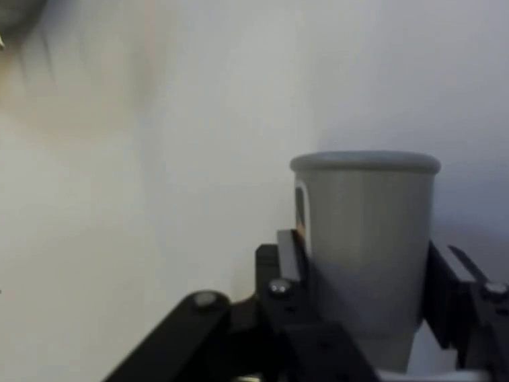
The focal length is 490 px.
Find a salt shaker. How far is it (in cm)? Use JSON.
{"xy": [368, 236], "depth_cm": 14.7}
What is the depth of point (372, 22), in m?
0.187
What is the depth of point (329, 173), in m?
0.148
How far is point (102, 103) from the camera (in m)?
0.217
